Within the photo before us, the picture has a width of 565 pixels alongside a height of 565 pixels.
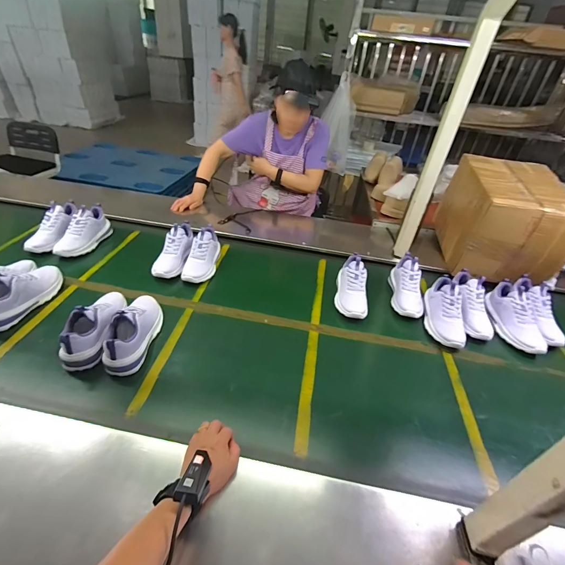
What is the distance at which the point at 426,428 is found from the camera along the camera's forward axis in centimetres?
64.7

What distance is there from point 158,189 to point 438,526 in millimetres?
2430

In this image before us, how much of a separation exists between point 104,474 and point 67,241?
0.738 metres

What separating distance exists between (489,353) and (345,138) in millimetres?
1648

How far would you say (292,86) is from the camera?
1.125 m

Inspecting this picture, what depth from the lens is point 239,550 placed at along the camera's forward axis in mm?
432

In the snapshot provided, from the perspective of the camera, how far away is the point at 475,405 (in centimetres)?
73.7

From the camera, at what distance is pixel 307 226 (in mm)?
1543

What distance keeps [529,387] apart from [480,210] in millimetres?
511

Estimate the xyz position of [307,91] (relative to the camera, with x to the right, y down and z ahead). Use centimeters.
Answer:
(8.9, -69.7, 113.4)

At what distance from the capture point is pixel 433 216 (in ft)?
4.234

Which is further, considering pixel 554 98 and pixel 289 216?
pixel 554 98

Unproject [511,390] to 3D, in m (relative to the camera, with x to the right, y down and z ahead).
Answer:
(0.501, 0.236, 0.691)

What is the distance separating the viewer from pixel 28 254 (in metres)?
0.973

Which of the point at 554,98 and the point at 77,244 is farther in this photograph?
the point at 554,98

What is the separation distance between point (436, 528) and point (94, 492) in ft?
1.734

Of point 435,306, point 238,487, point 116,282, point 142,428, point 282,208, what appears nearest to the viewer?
point 238,487

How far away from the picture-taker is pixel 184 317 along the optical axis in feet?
2.725

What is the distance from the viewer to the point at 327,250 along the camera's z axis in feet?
3.842

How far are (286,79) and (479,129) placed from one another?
169.4 cm

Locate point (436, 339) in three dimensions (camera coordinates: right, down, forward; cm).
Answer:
(41.0, 15.1, 83.7)

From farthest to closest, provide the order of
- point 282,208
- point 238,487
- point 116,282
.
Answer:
point 282,208
point 116,282
point 238,487
